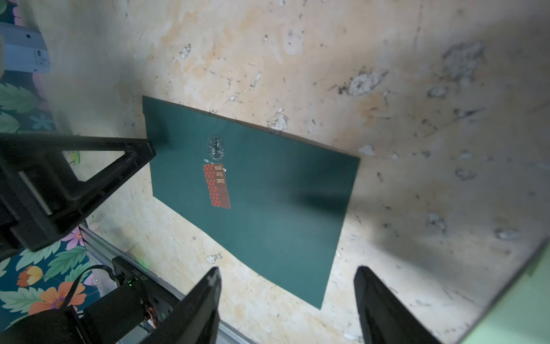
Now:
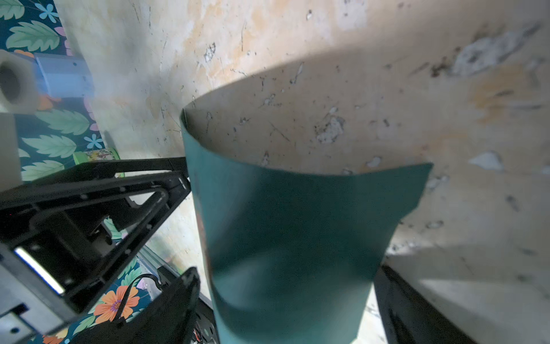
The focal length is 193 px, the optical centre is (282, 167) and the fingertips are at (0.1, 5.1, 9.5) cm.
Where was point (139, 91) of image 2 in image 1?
[108, 75]
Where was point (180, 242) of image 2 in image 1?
[141, 228]
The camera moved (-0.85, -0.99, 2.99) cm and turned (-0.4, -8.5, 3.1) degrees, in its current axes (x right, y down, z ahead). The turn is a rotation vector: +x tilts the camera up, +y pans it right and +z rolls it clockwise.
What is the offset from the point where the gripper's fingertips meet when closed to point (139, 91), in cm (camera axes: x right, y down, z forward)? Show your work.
Same point in image 1: (108, 75)
Lens distortion: small
Without the rotation = (108, 75) rotated by (0.4, 8.5, -3.1) degrees = (150, 91)
Shift in x = 150 - 139 = 11 px
Pixels from centre = 150 - 282 = -132 px
Depth = (focal length * move right - pixels from centre * move ahead) / shift = (193 * (-0.85) - (-132) * 2.99) / 11 = (-164.05 - (-394.68)) / 11 = 230.63 / 11 = 21.0 cm
Right of the camera ~ -15.6 cm
Down from the camera ~ -7.7 cm
Offset = (right, down, depth) - fingertips = (-15.6, -7.7, 21.0) - (0.1, 5.1, 9.5) = (-15.7, -12.8, 11.5) cm
Would the fingertips close on that exact spot? no
